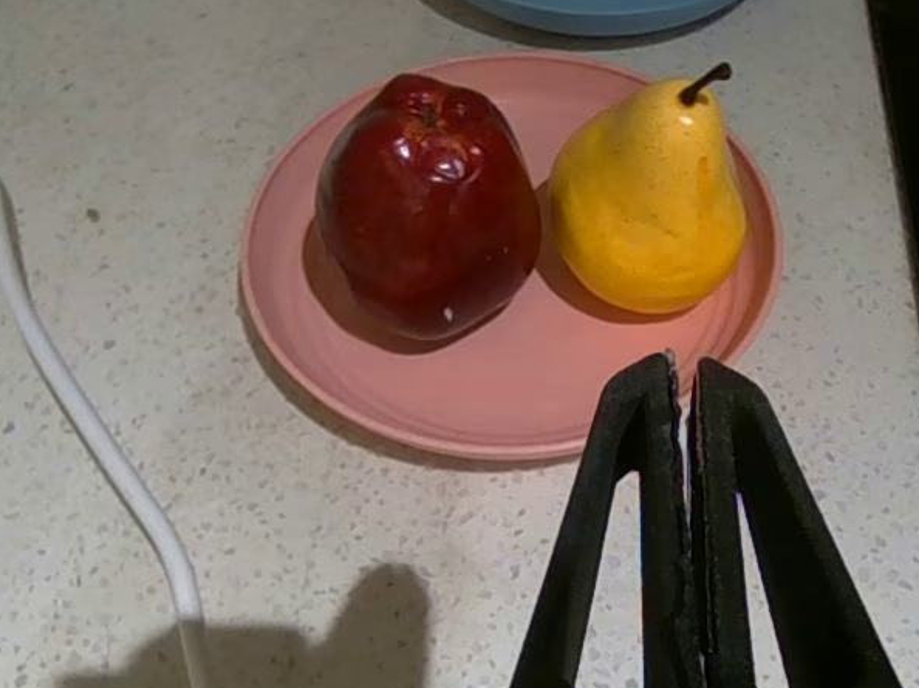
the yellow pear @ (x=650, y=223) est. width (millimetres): 64
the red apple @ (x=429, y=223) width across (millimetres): 78
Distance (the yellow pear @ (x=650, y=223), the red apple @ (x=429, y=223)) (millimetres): 75
